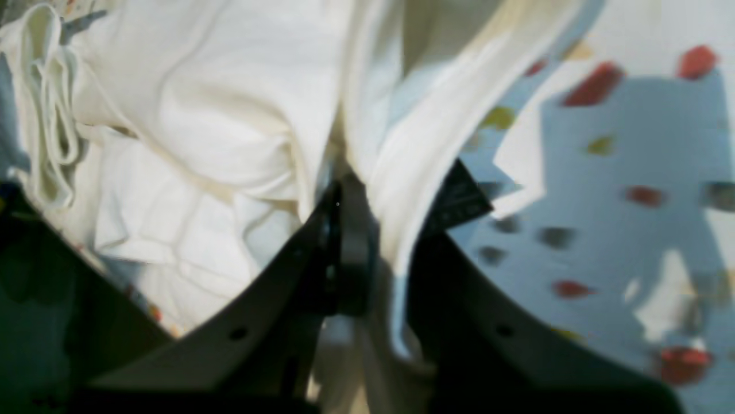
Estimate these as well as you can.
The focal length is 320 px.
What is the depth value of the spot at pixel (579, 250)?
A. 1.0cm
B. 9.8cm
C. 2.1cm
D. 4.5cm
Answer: B. 9.8cm
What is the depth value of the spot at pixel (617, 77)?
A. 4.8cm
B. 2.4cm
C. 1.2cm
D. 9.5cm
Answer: D. 9.5cm
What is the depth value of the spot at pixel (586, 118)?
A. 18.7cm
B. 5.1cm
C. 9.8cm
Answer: C. 9.8cm
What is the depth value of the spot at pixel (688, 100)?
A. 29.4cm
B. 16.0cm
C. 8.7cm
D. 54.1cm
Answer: C. 8.7cm
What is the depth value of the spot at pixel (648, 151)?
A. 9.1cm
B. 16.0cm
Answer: A. 9.1cm
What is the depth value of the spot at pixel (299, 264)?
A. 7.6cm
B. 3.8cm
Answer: A. 7.6cm
